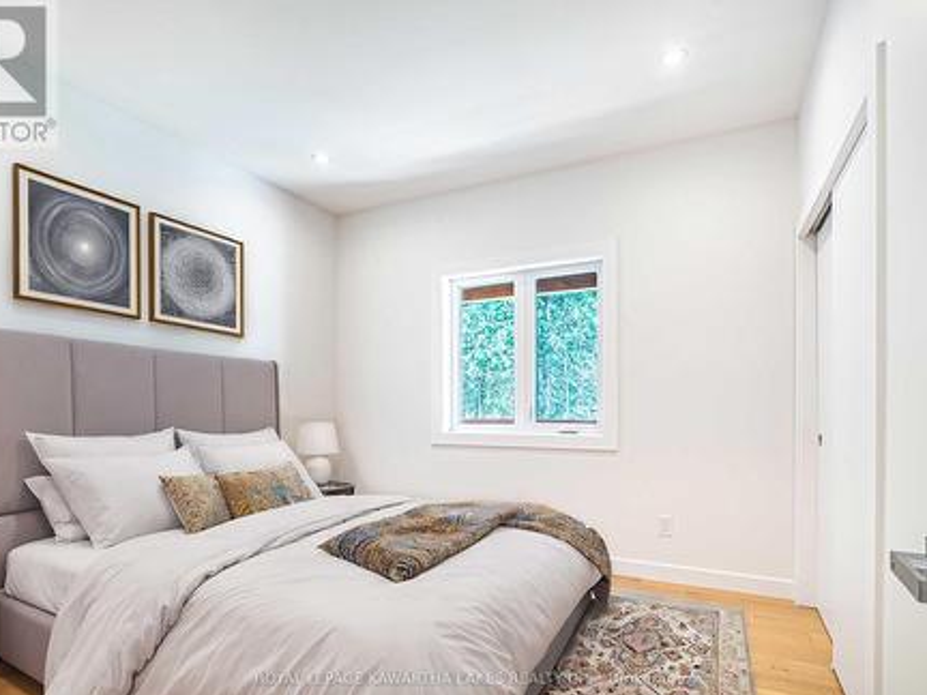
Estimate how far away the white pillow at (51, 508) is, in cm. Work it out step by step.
Edges: (35, 475), (74, 542)
Real size ≈ 34.2 cm
Apparent size = √((74 − 35)² + (542 − 475)²) = 78 px
Focal length ≈ 530 px
Depth = focal length × real size / apparent size = 530 × 34.2 / 78 = 232.4 cm
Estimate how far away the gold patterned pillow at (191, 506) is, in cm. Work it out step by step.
Edges: (183, 474), (204, 530)
Real size ≈ 26.9 cm
Apparent size = √((204 − 183)² + (530 − 474)²) = 60 px
Depth = focal length × real size / apparent size = 530 × 26.9 / 60 = 237.6 cm
